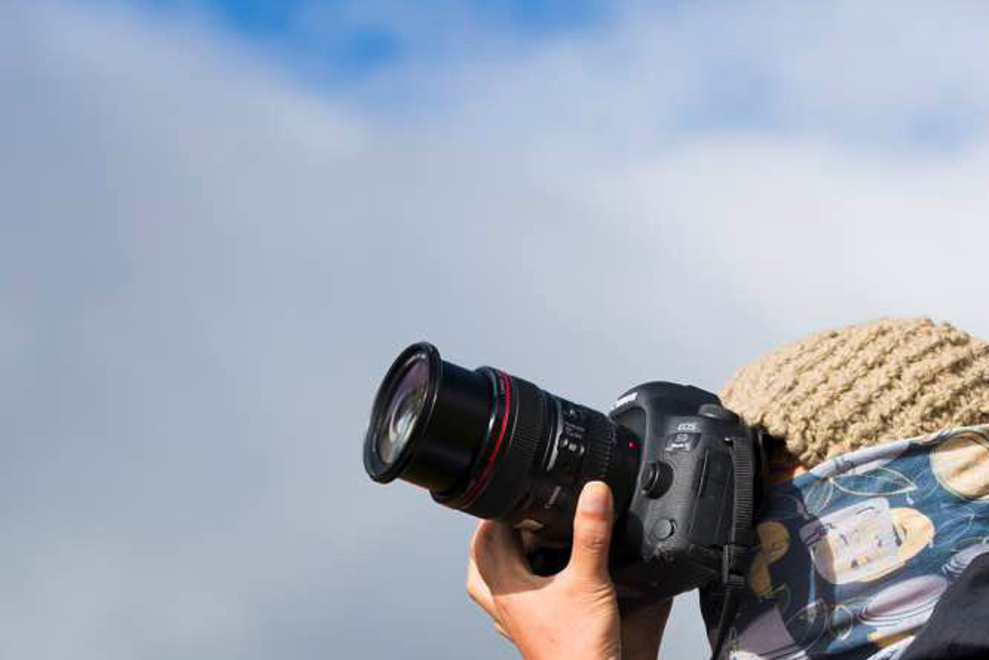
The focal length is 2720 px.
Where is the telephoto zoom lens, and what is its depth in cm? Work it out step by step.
Location: (495, 443)
Endpoints: (370, 409), (631, 485)
Apparent size = √((631 - 370)² + (485 - 409)²) = 272 px
True size ≈ 16.7 cm
Depth = focal length · true size / apparent size = 2720 · 16.7 / 272 = 167.0 cm
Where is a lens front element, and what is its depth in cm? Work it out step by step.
Location: (403, 412)
Endpoints: (386, 464), (422, 357)
Apparent size = √((422 - 386)² + (464 - 357)²) = 113 px
True size ≈ 7.1 cm
Depth = focal length · true size / apparent size = 2720 · 7.1 / 113 = 170.9 cm
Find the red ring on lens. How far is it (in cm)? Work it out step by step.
Location: (496, 439)
Endpoints: (464, 506), (511, 376)
Apparent size = √((511 - 464)² + (506 - 376)²) = 138 px
True size ≈ 8.5 cm
Depth = focal length · true size / apparent size = 2720 · 8.5 / 138 = 167.5 cm
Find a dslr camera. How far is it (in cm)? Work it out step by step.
Location: (569, 449)
Endpoints: (374, 408), (750, 521)
Apparent size = √((750 - 374)² + (521 - 408)²) = 393 px
True size ≈ 24.1 cm
Depth = focal length · true size / apparent size = 2720 · 24.1 / 393 = 166.8 cm
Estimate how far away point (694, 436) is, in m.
1.645
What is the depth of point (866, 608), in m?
1.586
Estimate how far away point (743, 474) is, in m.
1.645
